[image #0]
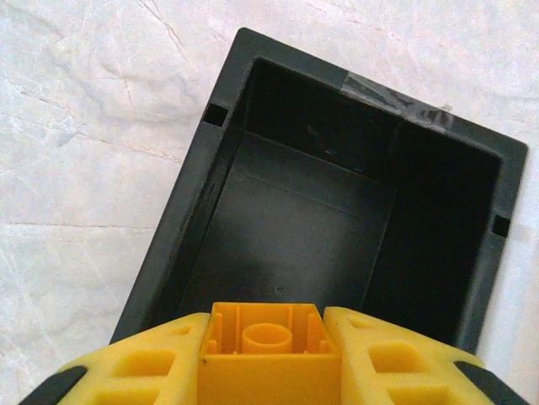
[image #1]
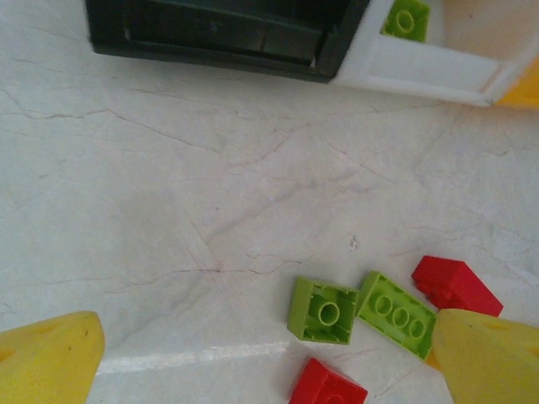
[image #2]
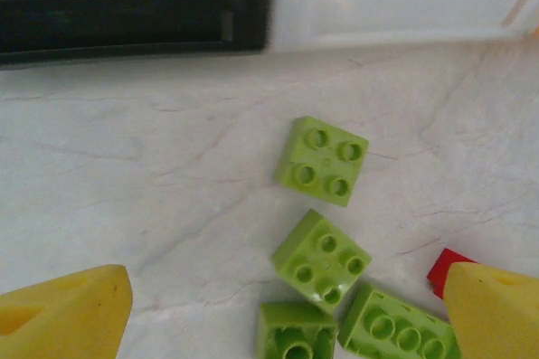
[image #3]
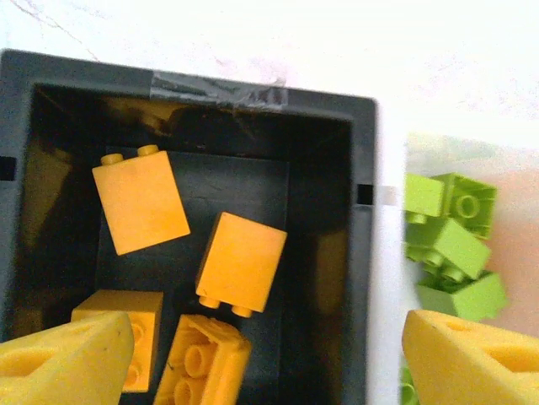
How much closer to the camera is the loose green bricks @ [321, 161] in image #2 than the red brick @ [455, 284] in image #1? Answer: 0.052 metres.
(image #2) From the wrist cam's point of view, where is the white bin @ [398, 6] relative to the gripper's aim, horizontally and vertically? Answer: Right 0.043 metres, up 0.062 metres.
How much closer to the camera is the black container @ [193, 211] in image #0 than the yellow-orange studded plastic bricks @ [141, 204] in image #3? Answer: 0.029 metres.
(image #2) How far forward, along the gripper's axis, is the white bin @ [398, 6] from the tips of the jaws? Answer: Roughly 0.077 metres.
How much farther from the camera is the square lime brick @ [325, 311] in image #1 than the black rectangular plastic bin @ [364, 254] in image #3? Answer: 0.078 metres.
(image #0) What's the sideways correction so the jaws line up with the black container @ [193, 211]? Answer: Left 0.024 metres.
